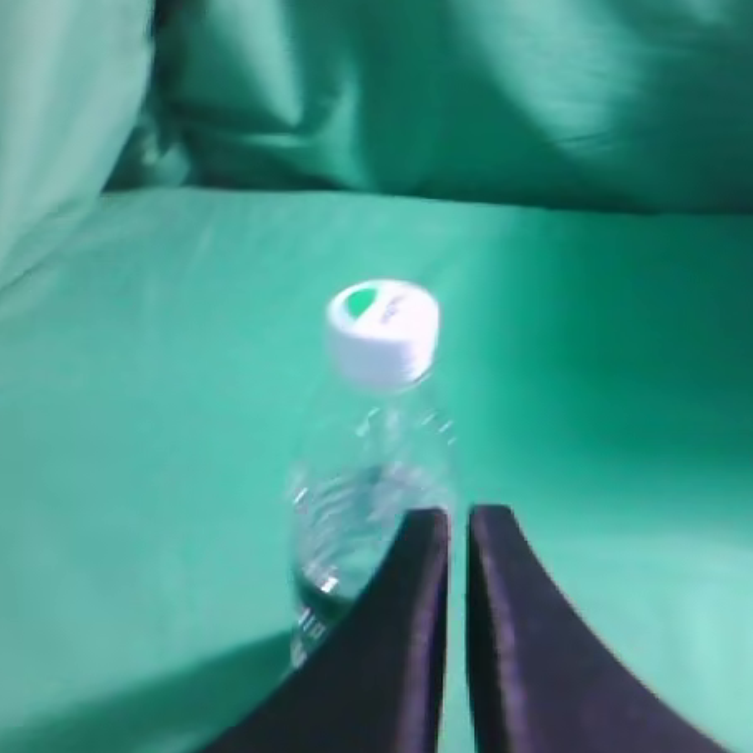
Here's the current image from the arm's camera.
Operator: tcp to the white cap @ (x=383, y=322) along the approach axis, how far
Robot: Close to 4.0 inches.
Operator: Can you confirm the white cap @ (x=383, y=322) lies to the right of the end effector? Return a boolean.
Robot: false
